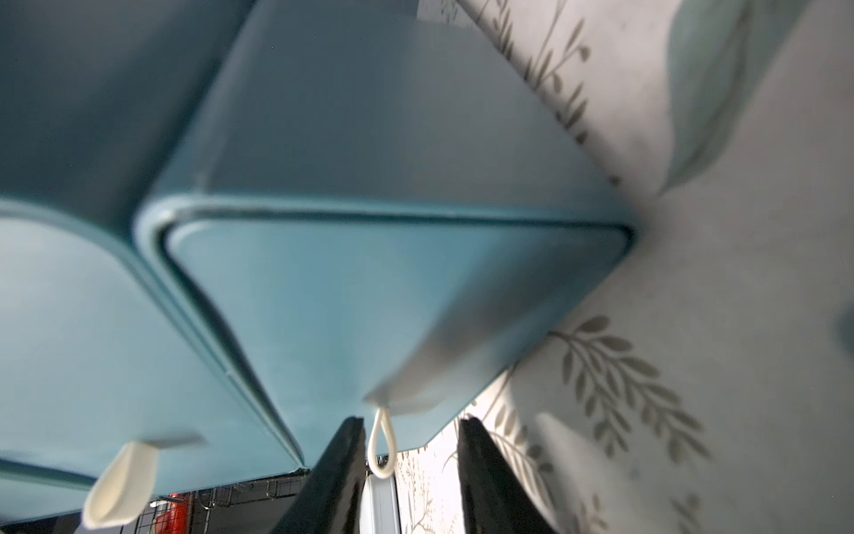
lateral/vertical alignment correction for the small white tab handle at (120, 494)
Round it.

left 3 inches / down 0 inches

